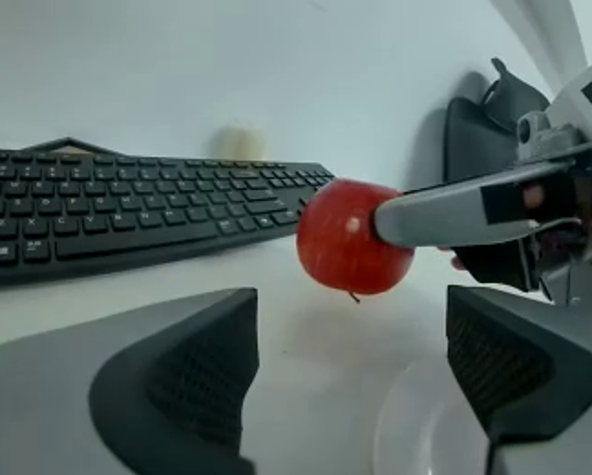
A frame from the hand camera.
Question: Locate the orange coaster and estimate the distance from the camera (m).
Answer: can't see any orange coaster

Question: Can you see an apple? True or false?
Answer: true

